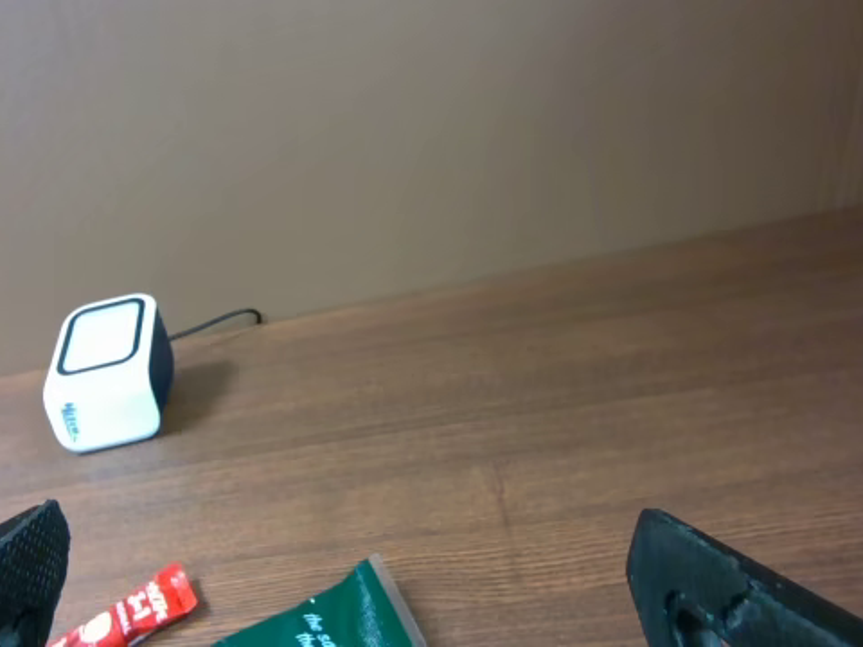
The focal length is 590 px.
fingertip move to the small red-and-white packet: left by 10.2 cm, down by 19.5 cm and forward by 14.8 cm
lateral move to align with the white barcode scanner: left by 19.4 cm
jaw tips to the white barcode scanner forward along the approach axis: 34.3 cm
